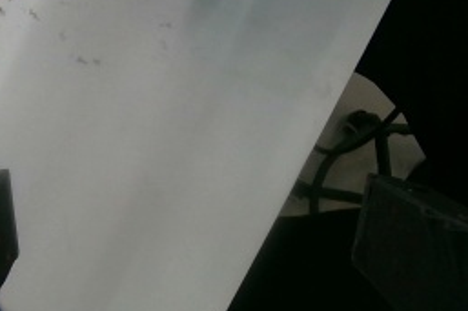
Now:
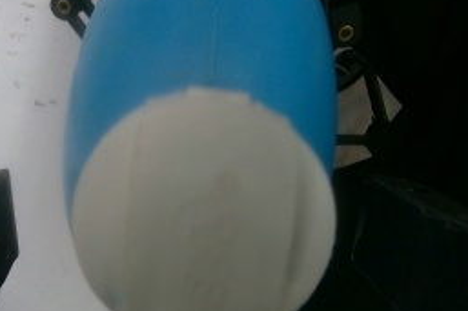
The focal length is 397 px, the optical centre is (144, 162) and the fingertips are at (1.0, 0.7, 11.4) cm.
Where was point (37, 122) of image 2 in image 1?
[75, 80]
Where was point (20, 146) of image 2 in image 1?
[51, 103]
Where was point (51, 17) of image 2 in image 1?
out of view
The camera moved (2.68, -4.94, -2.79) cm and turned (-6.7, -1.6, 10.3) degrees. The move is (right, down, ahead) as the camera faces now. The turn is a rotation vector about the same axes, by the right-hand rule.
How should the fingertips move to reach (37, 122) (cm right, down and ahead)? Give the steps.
Same point in image 1: (75, 80)
Lens distortion: small
With the camera's turn undone = (75, 80) rotated by (6.7, 1.6, -10.3) degrees = (66, 44)
Disparity in y = 44 − 122 = -78 px
Pixels from centre = 44 − 162 = -118 px
Depth = (focal length × move down − pixels from centre × move ahead) ÷ disparity = (397 × (-4.94) − (-118) × (-2.79)) ÷ (-78) = (-1961.18 − 329.22) ÷ (-78) = -2290.4 ÷ (-78) = 29.4 cm
Right of the camera = (x − centre x) × depth ÷ focal length = (37 − 144) × 29.4 ÷ 397 = -7.9 cm
Down from the camera = (y − centre y) × depth ÷ focal length = (122 − 162) × 29.4 ÷ 397 = -3.0 cm
Offset = (right, down, depth) − fingertips = (-7.9, -3.0, 29.4) − (1.0, 0.7, 11.4) = (-8.9, -3.7, 18.0) cm
If I closed now, would that point be between the fingertips? no
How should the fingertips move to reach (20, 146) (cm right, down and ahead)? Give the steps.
Same point in image 1: (51, 103)
Lens distortion: small
With the camera's turn undone = (51, 103) rotated by (6.7, 1.6, -10.3) degrees = (47, 72)
Disparity in y = 72 − 146 = -74 px
Pixels from centre = 72 − 162 = -90 px
Depth = (focal length × move down − pixels from centre × move ahead) ÷ disparity = (397 × (-4.94) − (-90) × (-2.79)) ÷ (-74) = (-1961.18 − 251.1) ÷ (-74) = -2212.28 ÷ (-74) = 29.9 cm
Right of the camera = (x − centre x) × depth ÷ focal length = (20 − 144) × 29.9 ÷ 397 = -9.3 cm
Down from the camera = (y − centre y) × depth ÷ focal length = (146 − 162) × 29.9 ÷ 397 = -1.2 cm
Offset = (right, down, depth) − fingertips = (-9.3, -1.2, 29.9) − (1.0, 0.7, 11.4) = (-10.3, -1.9, 18.5) cm
If I closed now, would that point be between the fingertips? no
